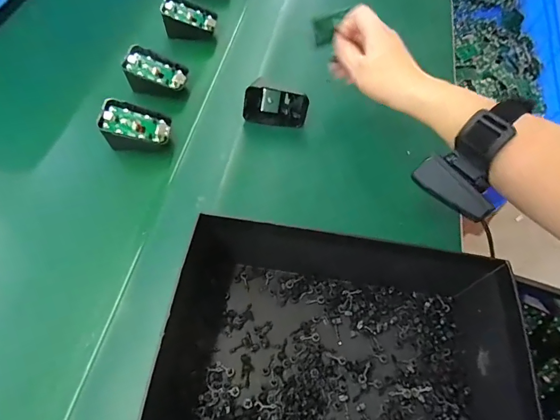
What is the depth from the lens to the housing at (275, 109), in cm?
43.9
